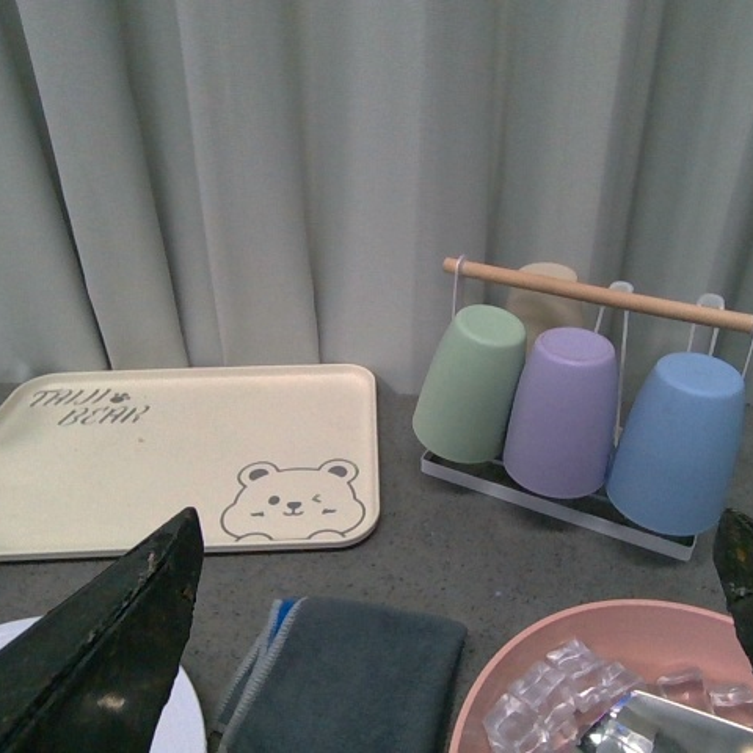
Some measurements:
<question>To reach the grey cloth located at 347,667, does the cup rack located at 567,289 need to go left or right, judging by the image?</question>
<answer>Left.</answer>
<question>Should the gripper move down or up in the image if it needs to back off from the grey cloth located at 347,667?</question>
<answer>Up.</answer>
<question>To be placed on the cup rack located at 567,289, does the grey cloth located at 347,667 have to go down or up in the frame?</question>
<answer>Up.</answer>
